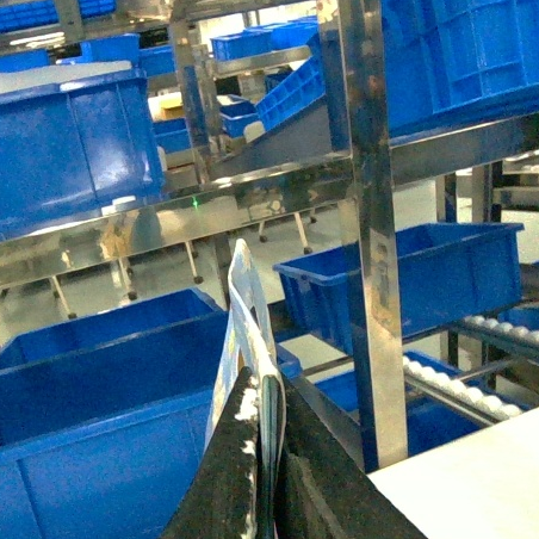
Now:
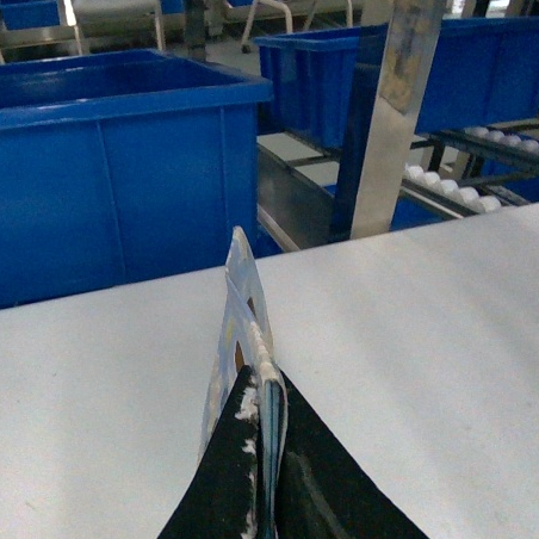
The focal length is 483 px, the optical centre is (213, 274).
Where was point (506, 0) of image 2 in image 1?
[469, 200]
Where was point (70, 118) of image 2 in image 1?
[167, 411]
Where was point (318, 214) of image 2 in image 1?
[352, 436]
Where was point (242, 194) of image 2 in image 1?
hidden
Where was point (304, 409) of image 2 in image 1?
on the gripper
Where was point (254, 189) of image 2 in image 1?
hidden
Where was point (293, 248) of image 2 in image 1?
hidden
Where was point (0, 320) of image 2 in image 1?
out of view
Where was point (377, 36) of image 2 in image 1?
[364, 341]
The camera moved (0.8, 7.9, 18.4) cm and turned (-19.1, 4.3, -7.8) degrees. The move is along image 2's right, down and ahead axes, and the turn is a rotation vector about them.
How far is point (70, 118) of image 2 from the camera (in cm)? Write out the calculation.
Same point in image 1: (167, 411)
Lens distortion: small
With the camera's turn undone = (167, 411) rotated by (19.1, -4.3, 7.8) degrees = (125, 238)
Disparity in y = 238 − 118 = 120 px
Pixels from centre = 238 − 274 = -36 px
Depth = (focal length × move down − pixels from centre × move ahead) / disparity = (483 × 7.9 − (-36) × 18.4) / 120 = (3815.7 − (-662.4)) / 120 = 4478.1 / 120 = 37.3 cm
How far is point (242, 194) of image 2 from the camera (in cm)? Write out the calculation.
Same point in image 1: hidden, so can't triangulate
Depth by eye ≈ 44.5 cm
